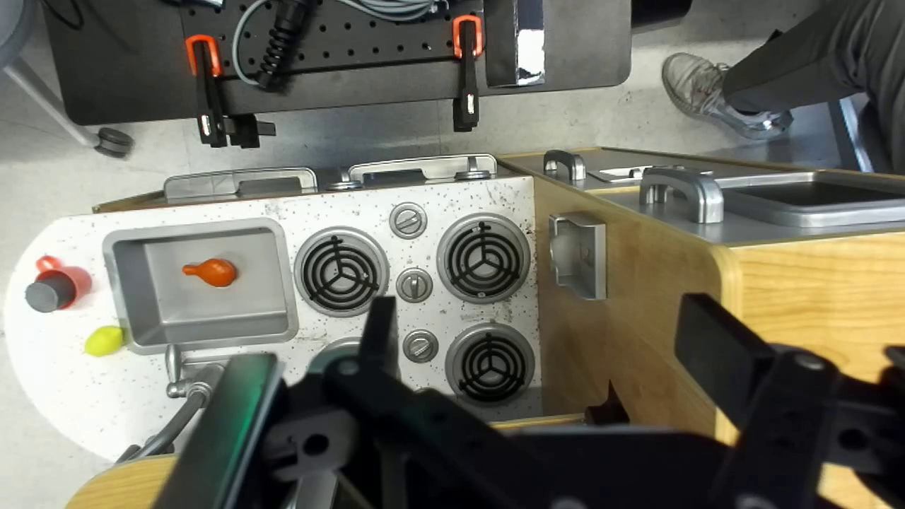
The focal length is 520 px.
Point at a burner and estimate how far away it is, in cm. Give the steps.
Position in the image: (341, 260)
Edges: (295, 272), (387, 272)
Span in pixels = 387 - 295 = 92 px
Actual span ≈ 12.8 cm
Depth = focal length * actual span / span in pixels = 520 * 12.8 / 92 = 72.3 cm
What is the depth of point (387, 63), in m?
0.547
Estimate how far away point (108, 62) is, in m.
0.536
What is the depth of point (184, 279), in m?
0.801
